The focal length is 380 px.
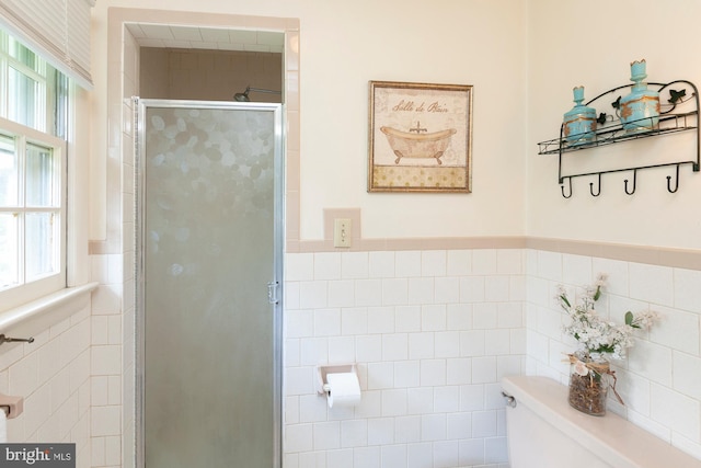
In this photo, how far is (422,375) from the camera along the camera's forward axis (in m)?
1.66

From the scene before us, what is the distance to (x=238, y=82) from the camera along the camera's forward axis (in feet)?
8.46

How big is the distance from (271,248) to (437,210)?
753mm

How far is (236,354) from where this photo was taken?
1.67 metres

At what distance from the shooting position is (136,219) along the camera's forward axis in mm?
1583

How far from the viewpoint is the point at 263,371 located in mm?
1680

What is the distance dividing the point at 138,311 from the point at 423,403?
1.29m

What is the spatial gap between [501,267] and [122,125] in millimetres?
1703

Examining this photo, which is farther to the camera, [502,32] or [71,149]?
[502,32]

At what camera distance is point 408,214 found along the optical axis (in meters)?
1.64

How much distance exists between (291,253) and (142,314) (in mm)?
688

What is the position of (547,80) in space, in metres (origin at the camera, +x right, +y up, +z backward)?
(0.83, 0.65, -1.59)

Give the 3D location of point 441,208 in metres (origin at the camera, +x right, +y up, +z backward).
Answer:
(0.40, 0.11, -1.67)

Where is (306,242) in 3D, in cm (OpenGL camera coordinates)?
(-19, -4, -158)

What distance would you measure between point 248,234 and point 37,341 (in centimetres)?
79

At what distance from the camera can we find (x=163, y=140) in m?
1.61

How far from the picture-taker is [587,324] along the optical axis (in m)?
1.27

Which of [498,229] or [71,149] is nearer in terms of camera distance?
[71,149]

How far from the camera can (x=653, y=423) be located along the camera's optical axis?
1.17 m

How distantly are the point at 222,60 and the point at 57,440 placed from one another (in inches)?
89.4
